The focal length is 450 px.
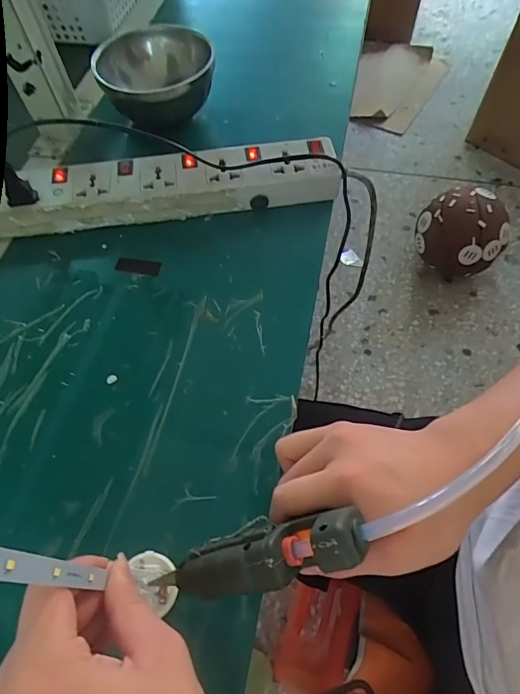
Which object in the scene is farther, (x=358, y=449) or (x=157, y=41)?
(x=157, y=41)

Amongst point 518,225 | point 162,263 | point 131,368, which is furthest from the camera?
point 518,225

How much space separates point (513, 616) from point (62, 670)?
24.9 cm

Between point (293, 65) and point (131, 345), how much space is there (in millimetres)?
443

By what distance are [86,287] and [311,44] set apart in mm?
469

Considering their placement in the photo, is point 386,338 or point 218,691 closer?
point 218,691

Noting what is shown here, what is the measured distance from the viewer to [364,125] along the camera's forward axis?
5.651 ft

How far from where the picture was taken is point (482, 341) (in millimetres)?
1233

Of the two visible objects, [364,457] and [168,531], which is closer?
[364,457]

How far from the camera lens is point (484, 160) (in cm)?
166.2

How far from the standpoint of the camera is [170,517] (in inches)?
12.13

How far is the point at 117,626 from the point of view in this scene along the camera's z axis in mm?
209

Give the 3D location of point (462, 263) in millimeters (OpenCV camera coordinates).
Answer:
(549, -226, 1212)

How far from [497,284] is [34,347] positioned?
1.330 meters

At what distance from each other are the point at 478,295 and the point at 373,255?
0.330m

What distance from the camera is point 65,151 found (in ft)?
1.678

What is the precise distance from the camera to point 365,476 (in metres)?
0.242

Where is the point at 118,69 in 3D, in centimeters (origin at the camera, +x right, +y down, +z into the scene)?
(-15.6, -30.4, 49.1)

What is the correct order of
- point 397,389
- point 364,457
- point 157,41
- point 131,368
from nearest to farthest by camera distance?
point 364,457 < point 131,368 < point 157,41 < point 397,389

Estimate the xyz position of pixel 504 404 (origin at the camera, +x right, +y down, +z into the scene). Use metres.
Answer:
(0.157, 0.037, 0.288)

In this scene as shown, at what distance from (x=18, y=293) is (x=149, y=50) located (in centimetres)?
31.4

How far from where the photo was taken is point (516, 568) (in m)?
0.266

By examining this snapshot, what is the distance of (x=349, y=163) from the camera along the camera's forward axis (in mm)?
1654
